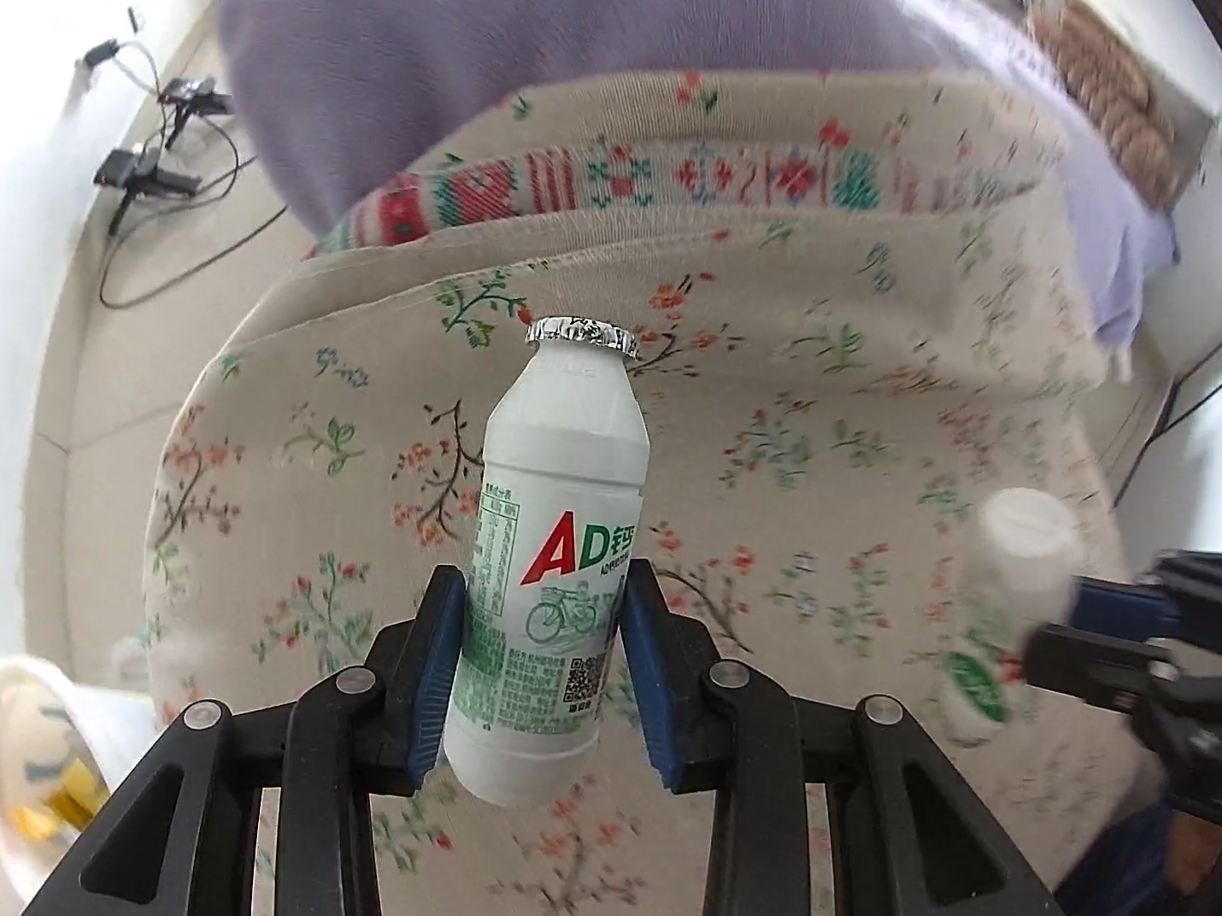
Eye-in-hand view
open gripper how much for the white AD milk bottle located at 566,444 (centimetres)?
In reality, the white AD milk bottle located at 566,444 is 3.2 cm wide.
How much distance separates the camera from the white AD milk bottle located at 566,444 (centimetres)?
The camera depth at the white AD milk bottle located at 566,444 is 9.8 cm.
